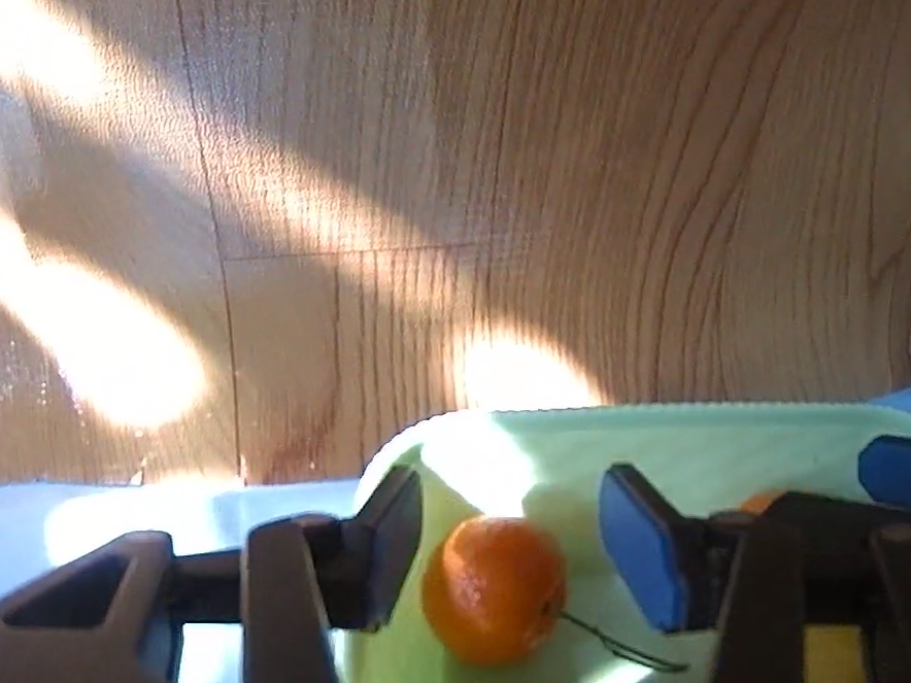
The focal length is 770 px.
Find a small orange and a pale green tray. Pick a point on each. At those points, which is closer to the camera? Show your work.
Small orange: at (495, 589), depth ≈ 17.1 cm
Pale green tray: at (670, 433), depth ≈ 20.3 cm
Compare the depths: 17.1 < 20.3
Closer: small orange
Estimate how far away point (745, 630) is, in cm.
7.3
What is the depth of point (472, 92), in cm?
21.5
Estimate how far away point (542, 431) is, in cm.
19.9
